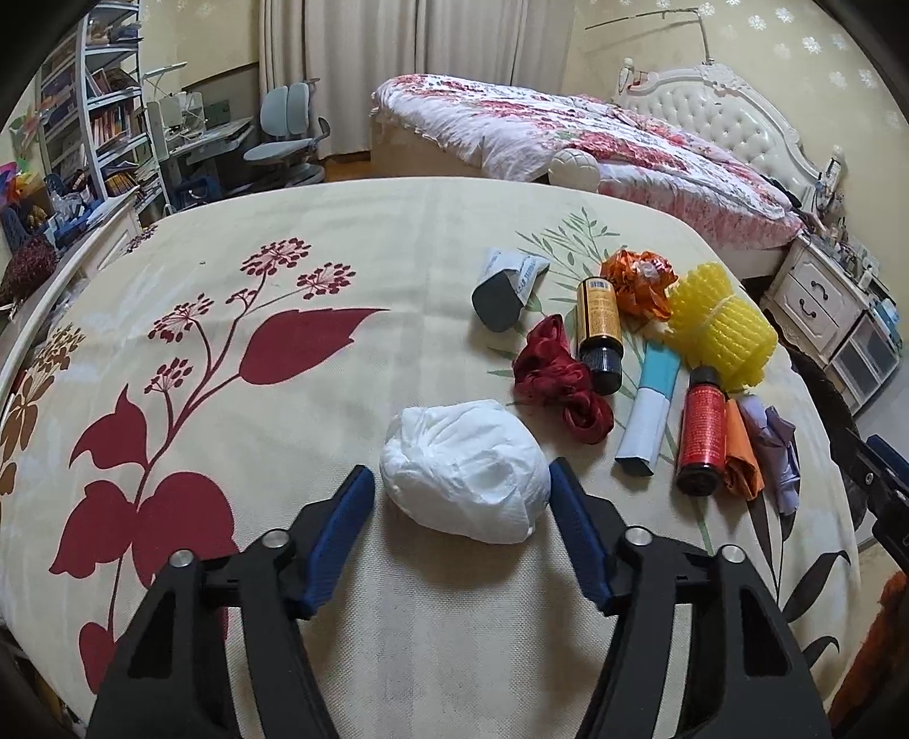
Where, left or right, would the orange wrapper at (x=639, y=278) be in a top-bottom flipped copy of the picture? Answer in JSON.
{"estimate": "right"}
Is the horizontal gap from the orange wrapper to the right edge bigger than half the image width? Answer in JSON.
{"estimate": "no"}
